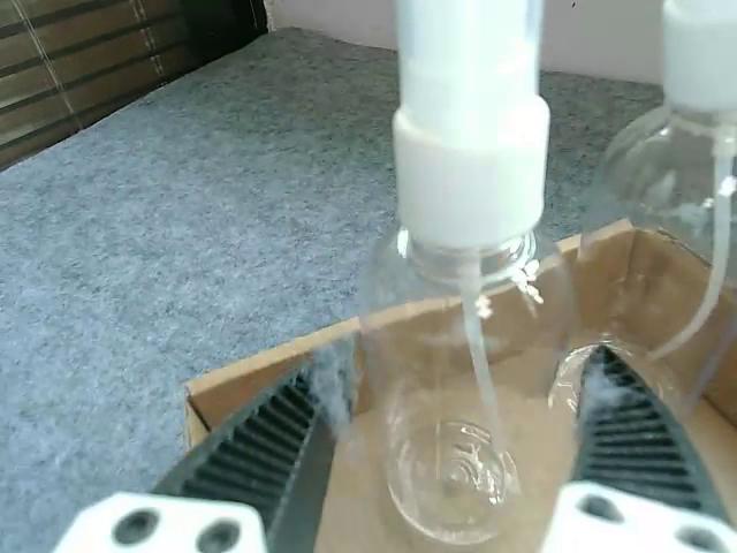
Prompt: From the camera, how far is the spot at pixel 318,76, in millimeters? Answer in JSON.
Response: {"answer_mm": 381}

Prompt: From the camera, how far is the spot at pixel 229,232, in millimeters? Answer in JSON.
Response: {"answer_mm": 262}

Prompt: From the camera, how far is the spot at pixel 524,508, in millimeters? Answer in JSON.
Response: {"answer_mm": 147}

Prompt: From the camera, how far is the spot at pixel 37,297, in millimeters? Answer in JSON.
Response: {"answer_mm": 243}

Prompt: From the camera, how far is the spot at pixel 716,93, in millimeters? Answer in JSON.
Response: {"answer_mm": 92}

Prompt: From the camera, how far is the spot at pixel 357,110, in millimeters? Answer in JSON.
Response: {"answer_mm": 338}

